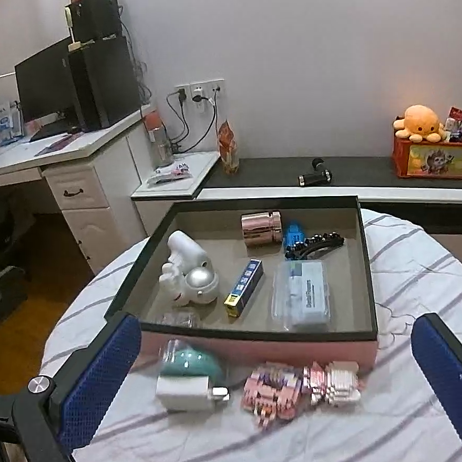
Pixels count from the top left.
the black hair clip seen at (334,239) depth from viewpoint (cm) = 43.6
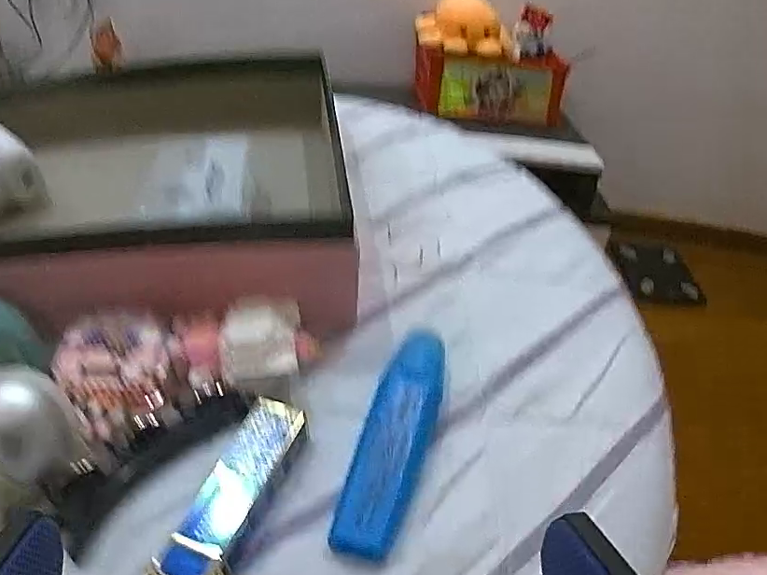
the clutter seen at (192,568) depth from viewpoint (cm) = 17.1
